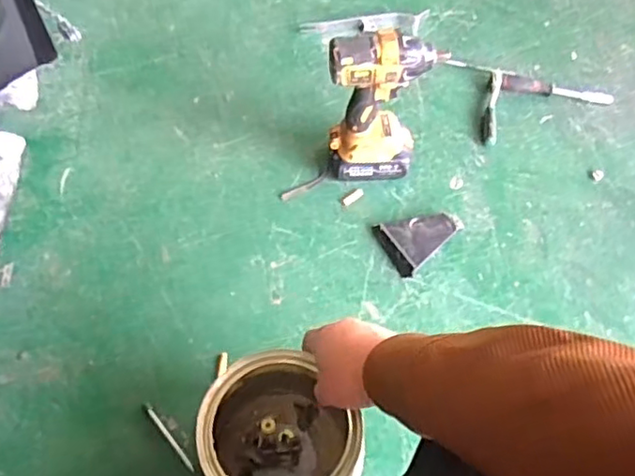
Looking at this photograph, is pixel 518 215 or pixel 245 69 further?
pixel 245 69

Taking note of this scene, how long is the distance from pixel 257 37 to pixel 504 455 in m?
0.874

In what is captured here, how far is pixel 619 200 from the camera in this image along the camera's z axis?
940 mm

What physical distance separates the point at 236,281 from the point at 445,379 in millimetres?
490

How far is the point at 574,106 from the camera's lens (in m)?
1.033

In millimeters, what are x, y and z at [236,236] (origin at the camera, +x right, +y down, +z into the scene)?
(-114, -2, 900)

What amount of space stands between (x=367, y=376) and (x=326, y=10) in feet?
2.643

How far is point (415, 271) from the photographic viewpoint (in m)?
0.868

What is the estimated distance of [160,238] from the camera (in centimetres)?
89.6

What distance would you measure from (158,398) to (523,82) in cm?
74.8

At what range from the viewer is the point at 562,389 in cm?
34.1

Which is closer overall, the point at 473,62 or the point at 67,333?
the point at 67,333

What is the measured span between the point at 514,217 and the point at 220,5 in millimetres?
627

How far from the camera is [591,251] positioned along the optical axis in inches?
34.87

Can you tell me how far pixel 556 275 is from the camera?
87.5 centimetres

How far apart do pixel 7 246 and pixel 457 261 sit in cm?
62.0

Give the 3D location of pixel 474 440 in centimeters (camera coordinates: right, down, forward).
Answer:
(10.2, 13.2, 40.4)

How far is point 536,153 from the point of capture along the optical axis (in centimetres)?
98.4

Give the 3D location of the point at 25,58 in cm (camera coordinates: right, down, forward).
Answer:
(-30.2, -18.6, 67.3)

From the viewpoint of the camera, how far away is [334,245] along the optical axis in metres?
0.892

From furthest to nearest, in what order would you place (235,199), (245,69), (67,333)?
(245,69) → (235,199) → (67,333)

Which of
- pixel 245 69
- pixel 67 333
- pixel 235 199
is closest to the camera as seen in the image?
pixel 67 333
